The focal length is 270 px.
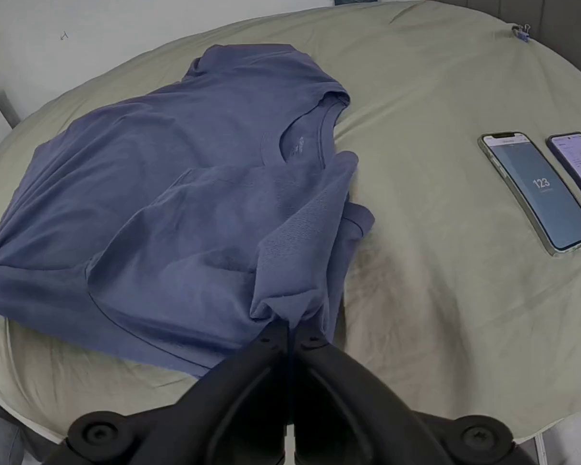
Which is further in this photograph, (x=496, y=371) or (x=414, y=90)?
(x=414, y=90)

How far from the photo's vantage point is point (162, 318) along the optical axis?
16.7 cm

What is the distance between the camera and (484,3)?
1.341 ft

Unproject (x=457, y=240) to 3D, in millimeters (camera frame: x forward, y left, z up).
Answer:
(178, -123, -8)

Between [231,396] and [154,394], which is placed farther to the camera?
[154,394]

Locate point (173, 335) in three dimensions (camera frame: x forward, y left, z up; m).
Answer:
(0.163, 0.077, -0.069)

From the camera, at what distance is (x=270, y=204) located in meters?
0.21

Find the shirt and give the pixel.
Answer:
(159, 200)

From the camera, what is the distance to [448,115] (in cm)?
25.4

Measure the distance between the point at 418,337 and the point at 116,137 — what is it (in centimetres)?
45.8

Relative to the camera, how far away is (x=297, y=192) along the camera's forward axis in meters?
0.21

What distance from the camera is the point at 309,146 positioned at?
0.821 ft

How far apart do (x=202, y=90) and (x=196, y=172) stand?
0.22 m

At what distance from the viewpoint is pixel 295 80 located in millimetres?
340

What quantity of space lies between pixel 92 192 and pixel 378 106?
36.3cm

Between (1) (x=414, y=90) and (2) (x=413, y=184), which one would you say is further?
(1) (x=414, y=90)

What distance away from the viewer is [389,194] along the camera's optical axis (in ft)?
0.70

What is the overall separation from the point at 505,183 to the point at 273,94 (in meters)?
0.29
